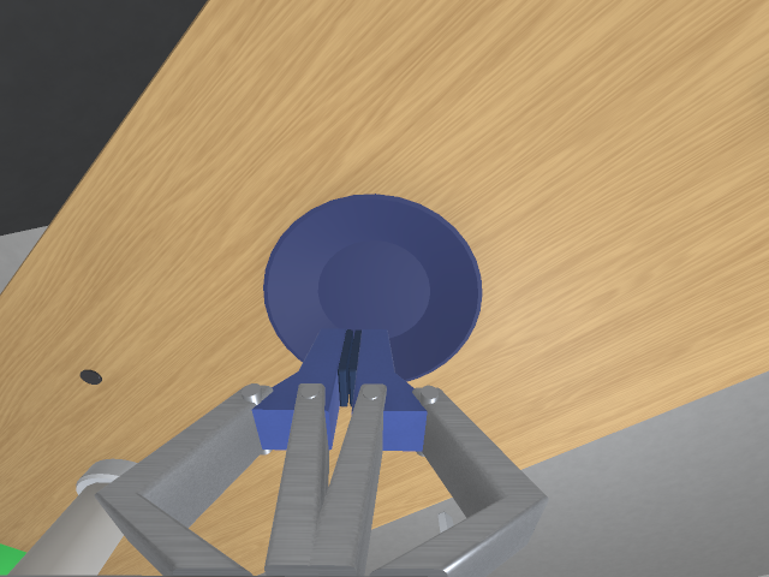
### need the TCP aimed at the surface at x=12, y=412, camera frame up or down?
down

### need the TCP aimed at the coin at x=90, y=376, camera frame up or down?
down

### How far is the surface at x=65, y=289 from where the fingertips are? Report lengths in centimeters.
28.0 cm

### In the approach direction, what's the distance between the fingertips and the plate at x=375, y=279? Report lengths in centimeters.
11.3 cm

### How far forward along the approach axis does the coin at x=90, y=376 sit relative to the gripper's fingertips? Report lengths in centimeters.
11.8 cm

